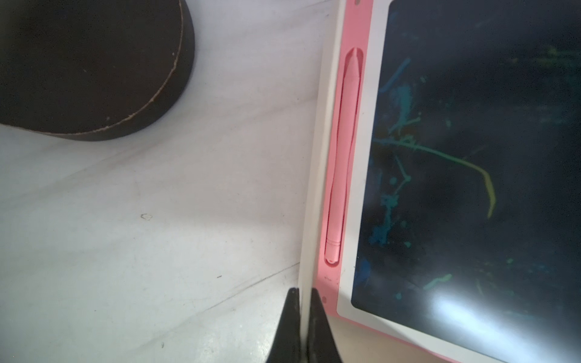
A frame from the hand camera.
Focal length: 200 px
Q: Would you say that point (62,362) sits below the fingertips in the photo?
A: yes
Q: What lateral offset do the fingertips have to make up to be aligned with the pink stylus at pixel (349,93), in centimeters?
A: right 3.0 cm
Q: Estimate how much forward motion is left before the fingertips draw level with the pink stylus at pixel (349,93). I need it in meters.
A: 0.067 m
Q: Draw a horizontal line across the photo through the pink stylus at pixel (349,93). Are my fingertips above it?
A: no
